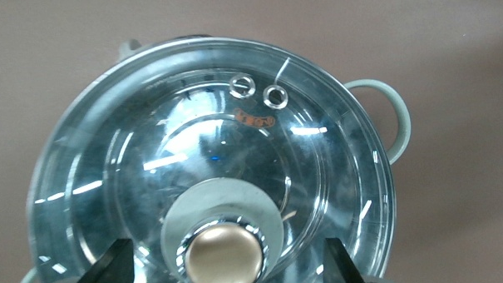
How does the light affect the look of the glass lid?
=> It makes bright, glossy reflections
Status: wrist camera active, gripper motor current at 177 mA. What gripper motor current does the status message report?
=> The reported gripper motor current is 177 mA.
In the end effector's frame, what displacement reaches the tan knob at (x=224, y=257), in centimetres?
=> left by 0.2, down by 0.4 and back by 0.5
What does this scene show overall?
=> A pot with a clear glass lid sits on a plain brownish surface, seen from above. The lid has a round knob with a shiny metallic top, and a pale handle sticks out from the pot's side. Two dark gripper tips are visible at the bottom edge.
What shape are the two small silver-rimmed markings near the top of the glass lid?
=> Round
